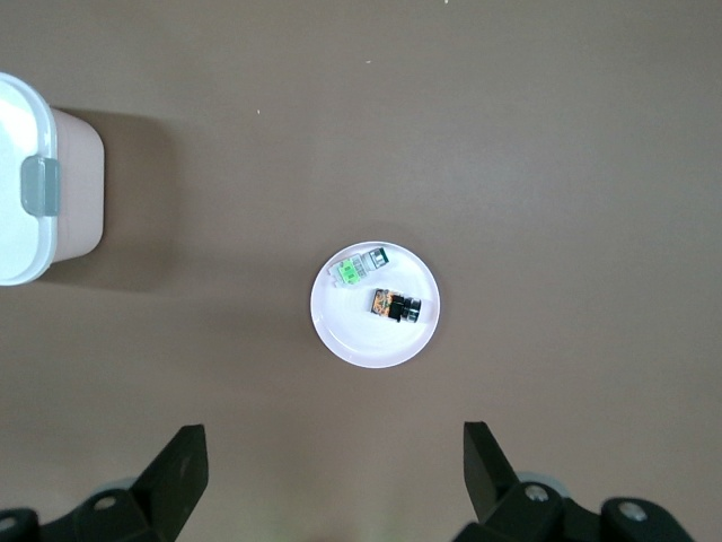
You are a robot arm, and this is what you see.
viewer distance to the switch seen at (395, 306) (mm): 626
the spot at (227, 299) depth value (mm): 655
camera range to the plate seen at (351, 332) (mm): 647
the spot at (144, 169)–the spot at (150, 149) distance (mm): 31
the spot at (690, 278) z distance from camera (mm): 611
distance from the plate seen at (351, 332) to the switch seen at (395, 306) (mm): 78
